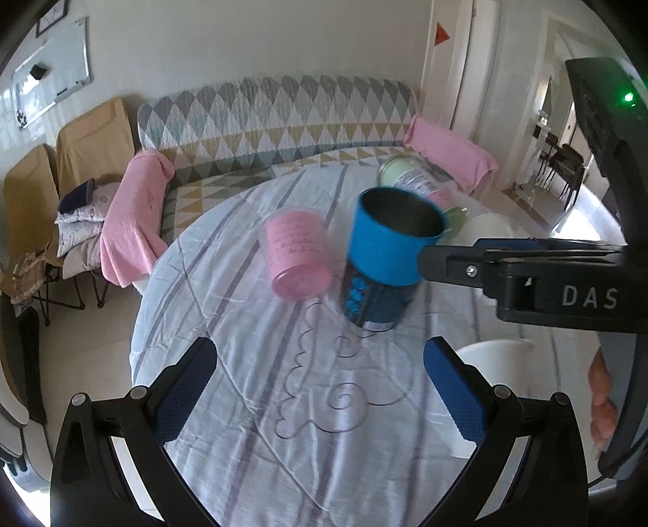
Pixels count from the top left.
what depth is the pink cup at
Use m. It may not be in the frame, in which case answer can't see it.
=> About 0.200 metres
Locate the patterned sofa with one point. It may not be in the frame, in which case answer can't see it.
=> (276, 117)
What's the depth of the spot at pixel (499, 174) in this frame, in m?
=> About 1.869 metres
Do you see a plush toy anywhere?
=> No
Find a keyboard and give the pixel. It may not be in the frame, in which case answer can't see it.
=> can't see it
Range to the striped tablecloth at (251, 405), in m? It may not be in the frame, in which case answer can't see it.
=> About 0.164 metres
